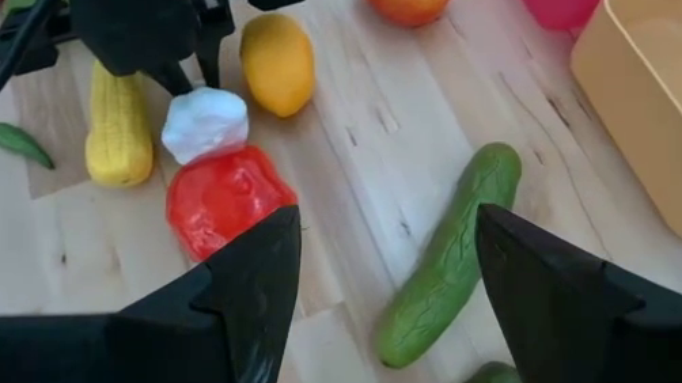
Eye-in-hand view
Would it be wrong to say the gripper is to the left of the green cucumber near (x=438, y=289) in the wrist camera image?
[A] yes [B] no
[B]
Suppose the green cucumber stays put and the glossy red tomato near (x=228, y=190) gets nudged away from it. Seen from the camera, does the glossy red tomato near (x=228, y=190) slide right or left?
[A] right [B] left
[B]
Of the two upright gridlines in a rule-of-thirds overlay, which one, left or right, is more distant from the glossy red tomato near (x=228, y=190)?
[A] right [B] left
[A]
